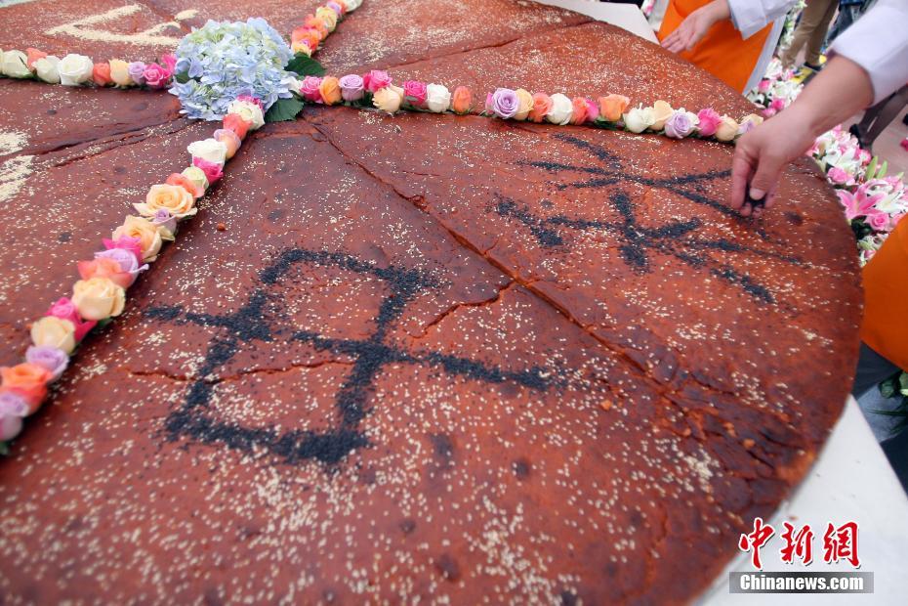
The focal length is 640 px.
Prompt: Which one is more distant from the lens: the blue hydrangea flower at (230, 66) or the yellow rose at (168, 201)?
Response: The blue hydrangea flower lies farther out.

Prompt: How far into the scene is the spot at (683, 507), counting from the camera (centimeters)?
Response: I'd estimate 59.2 cm.

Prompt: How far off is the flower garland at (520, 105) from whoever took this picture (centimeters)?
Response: Looks like 105.2 cm.

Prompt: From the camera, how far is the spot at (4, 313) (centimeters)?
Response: The camera is 70.6 cm from the spot at (4, 313).

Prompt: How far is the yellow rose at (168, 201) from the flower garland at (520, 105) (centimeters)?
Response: It's about 56.4 cm.

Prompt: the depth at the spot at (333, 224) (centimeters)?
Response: Looks like 83.7 cm.

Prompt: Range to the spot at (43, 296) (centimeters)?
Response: Approximately 72.7 cm.

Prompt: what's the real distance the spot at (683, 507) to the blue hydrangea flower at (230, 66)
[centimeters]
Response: Somewhere around 92.8 cm.

